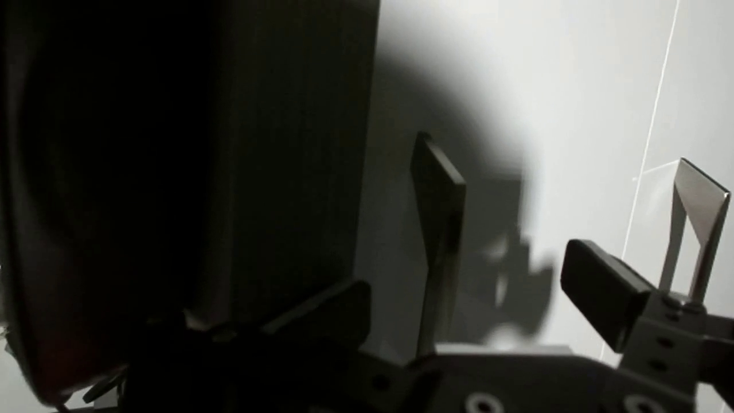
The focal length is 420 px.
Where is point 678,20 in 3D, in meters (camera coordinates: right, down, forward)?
(0.174, -0.104, 0.235)

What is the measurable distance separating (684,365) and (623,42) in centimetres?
21.1

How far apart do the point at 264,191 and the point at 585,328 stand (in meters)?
0.262

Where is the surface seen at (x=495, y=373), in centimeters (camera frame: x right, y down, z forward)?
(2.8, 3.6, 9.0)

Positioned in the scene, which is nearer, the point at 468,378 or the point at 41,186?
the point at 468,378

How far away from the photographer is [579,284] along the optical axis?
0.491ft

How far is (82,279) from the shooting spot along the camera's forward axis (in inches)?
5.52

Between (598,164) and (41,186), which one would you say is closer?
(41,186)

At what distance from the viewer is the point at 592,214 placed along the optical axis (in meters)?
0.264

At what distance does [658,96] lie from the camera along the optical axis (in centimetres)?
24.6

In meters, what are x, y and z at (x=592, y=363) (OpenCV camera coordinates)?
(0.051, 0.035, 0.095)

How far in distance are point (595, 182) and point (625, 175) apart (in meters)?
0.019

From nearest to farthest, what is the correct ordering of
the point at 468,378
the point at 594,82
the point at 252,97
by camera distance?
the point at 468,378 → the point at 252,97 → the point at 594,82

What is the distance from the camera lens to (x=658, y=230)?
0.272m

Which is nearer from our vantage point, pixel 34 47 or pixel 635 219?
pixel 34 47

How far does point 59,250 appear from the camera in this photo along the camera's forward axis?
132 mm

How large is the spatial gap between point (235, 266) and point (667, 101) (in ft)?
0.858

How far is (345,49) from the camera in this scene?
0.403 ft

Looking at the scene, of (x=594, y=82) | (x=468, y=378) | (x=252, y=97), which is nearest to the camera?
(x=468, y=378)

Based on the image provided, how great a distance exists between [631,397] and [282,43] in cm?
11.1

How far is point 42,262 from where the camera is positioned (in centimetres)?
12.9

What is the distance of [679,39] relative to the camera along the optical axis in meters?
0.238
